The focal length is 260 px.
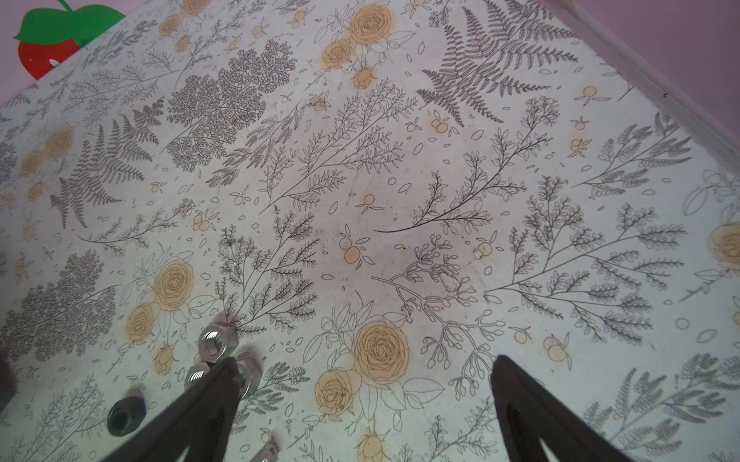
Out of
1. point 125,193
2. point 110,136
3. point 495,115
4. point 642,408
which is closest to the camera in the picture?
point 642,408

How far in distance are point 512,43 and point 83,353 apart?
0.441 meters

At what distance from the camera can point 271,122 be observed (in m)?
0.242

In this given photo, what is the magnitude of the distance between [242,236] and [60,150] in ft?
0.876

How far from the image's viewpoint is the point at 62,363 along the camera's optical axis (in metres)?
0.228

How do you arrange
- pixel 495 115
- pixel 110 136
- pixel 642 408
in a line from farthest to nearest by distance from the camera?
pixel 110 136 → pixel 495 115 → pixel 642 408

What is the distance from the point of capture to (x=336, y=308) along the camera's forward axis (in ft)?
0.629

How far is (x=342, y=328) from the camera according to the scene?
0.188 m

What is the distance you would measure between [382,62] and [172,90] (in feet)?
0.750

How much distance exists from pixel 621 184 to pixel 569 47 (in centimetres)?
10.9

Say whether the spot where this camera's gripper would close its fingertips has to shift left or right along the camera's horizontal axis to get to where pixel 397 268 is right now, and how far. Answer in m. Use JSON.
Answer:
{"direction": "right", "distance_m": 0.023}

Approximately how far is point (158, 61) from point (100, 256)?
8.25 inches

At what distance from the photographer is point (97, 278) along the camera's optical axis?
24.2cm

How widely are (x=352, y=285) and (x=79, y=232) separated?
0.939 feet

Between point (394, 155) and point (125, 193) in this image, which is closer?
point (394, 155)

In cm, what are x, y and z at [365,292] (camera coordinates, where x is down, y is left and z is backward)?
(4.5, 0.0, -19.0)

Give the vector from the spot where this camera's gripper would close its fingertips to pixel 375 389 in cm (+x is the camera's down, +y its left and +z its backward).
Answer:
(5.1, -0.6, -7.9)

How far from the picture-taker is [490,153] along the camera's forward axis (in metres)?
0.195

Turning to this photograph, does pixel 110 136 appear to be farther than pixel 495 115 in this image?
Yes

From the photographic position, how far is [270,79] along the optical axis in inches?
10.05

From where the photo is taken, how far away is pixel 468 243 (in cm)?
18.4

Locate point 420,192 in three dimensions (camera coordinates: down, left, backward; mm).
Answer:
(-25, -43, -199)

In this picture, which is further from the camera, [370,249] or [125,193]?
[125,193]

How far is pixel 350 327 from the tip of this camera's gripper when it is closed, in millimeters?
94

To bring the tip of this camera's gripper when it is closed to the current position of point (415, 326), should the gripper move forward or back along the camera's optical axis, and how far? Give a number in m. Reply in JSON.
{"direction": "forward", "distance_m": 0.083}

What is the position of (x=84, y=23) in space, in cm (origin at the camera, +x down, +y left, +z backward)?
(-24.9, 37.0, -34.0)

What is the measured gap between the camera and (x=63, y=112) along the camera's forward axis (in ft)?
1.010
